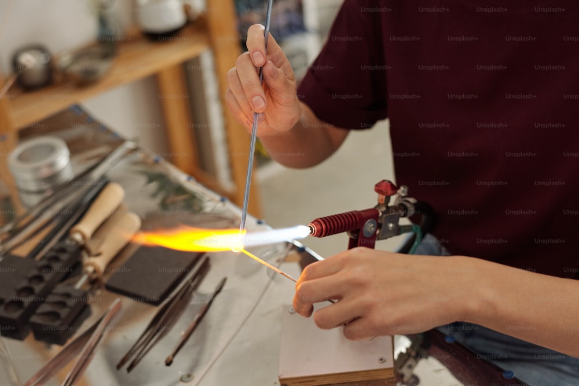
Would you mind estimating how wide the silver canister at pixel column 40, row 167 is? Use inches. The silver canister at pixel column 40, row 167: about 3.5in.
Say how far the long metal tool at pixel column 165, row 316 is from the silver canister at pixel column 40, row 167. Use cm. 37.6cm or so.
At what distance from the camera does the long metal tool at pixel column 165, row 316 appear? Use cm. 108.3cm.
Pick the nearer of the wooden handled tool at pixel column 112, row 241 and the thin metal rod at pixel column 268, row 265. It looks like the thin metal rod is nearer.
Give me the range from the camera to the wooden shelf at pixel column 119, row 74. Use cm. It's roughly 183.4cm from the lens.
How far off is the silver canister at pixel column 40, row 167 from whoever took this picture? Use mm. That's 1326mm.
